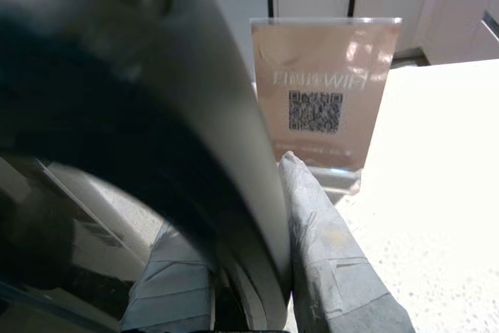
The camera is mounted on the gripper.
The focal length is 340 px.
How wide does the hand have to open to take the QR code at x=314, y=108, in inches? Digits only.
1.7
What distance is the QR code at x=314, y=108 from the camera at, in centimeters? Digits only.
28.8
